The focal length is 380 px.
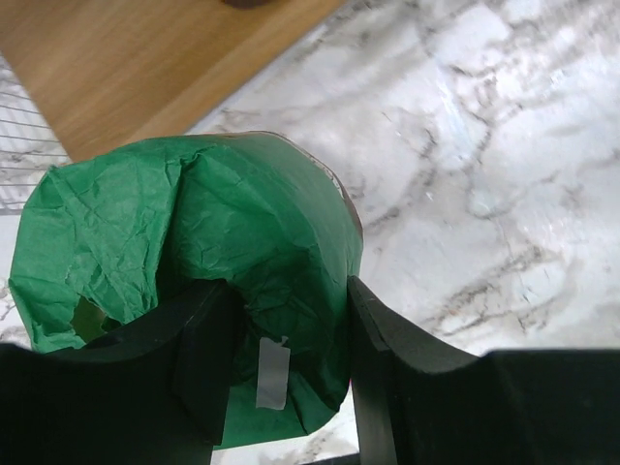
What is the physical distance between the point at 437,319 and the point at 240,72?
21.9 centimetres

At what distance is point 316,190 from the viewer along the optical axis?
138 millimetres

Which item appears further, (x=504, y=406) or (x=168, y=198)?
(x=168, y=198)

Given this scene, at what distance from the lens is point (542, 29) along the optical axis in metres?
0.23

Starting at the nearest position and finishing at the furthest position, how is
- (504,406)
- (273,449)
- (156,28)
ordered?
(504,406), (156,28), (273,449)

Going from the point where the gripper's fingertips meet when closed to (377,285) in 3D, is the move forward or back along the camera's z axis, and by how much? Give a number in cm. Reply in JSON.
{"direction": "forward", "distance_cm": 12.4}

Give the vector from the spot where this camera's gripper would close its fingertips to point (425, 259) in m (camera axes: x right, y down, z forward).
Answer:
(0.085, -0.003, 0.114)

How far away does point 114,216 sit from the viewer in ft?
0.34

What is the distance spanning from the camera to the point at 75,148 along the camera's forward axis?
0.950ft

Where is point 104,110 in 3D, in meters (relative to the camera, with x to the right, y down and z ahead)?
(-0.155, -0.094, 0.280)

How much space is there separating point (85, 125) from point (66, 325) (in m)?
0.22

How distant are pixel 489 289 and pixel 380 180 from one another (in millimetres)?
105

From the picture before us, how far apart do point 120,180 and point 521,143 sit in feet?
0.77

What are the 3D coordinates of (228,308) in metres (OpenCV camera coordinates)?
(-0.023, 0.020, 0.104)

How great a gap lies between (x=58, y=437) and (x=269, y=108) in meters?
0.26

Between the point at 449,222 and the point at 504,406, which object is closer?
the point at 504,406

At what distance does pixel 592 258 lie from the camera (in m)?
0.24

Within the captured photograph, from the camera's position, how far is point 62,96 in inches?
11.22

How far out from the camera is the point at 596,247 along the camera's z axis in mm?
239

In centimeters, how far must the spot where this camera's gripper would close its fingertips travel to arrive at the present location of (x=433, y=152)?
15.2

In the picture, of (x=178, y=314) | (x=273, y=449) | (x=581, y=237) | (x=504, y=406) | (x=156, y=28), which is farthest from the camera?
(x=273, y=449)

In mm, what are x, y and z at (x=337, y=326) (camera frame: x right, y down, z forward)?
(8, 27, 114)

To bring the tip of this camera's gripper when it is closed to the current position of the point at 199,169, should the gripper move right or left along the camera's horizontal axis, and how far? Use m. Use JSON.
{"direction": "left", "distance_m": 0.025}

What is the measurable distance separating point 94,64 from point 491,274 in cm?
32.0

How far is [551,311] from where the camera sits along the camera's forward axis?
252mm

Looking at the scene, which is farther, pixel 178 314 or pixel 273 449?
pixel 273 449

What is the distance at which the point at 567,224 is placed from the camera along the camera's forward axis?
24.1 cm
